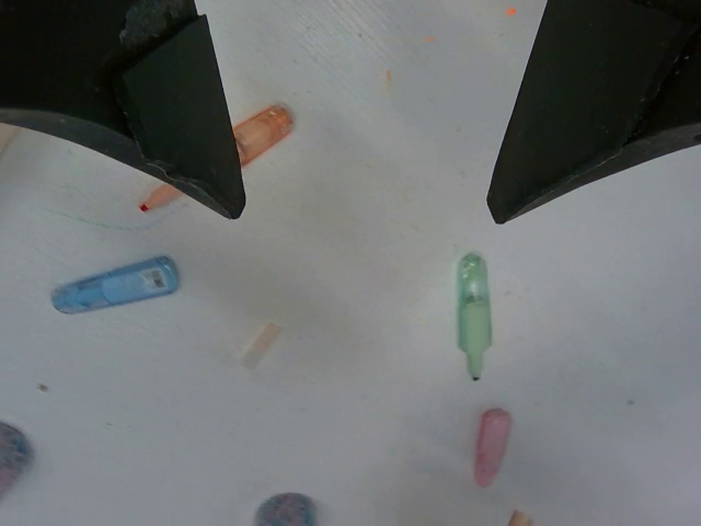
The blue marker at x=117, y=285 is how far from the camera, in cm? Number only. 29.5
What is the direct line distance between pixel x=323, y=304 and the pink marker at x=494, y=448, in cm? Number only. 22.3
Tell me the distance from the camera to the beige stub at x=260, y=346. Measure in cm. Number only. 34.2
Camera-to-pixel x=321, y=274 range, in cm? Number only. 33.2
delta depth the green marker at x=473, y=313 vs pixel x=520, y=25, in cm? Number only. 5.3
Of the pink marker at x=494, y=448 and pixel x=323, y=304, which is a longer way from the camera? pink marker at x=494, y=448
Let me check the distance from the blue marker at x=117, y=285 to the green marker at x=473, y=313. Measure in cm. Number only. 27.0
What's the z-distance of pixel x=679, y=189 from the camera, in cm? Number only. 36.2
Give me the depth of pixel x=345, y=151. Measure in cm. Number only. 30.6
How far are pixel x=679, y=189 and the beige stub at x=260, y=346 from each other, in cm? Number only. 37.7
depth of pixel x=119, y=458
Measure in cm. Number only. 35.2
